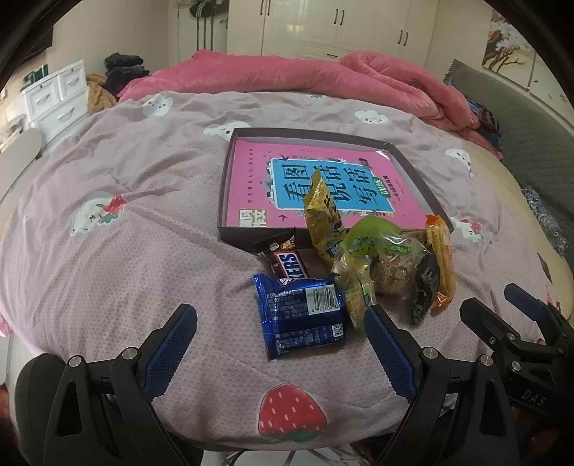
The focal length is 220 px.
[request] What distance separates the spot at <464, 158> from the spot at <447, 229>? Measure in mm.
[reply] About 412 millimetres
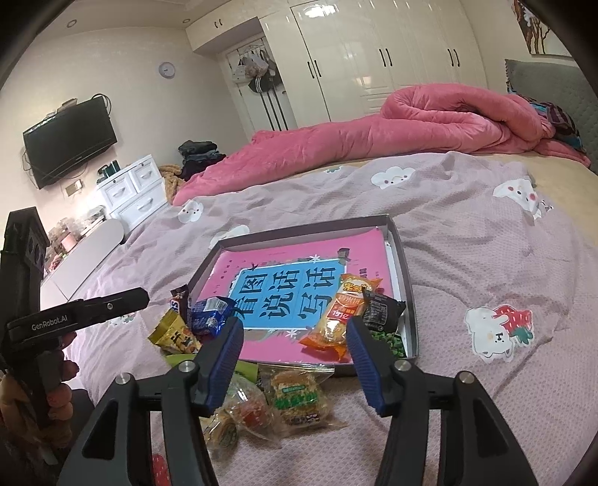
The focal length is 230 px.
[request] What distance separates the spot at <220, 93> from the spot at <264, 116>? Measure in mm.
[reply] About 768 millimetres
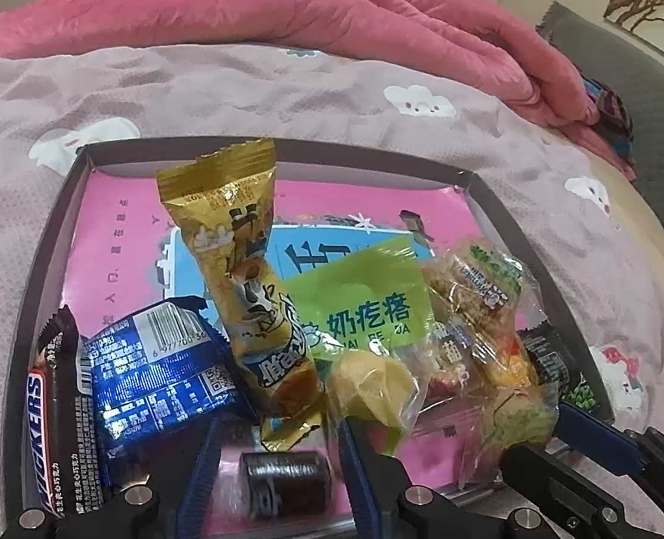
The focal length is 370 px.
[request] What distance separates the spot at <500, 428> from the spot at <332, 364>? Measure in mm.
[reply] About 76 millimetres
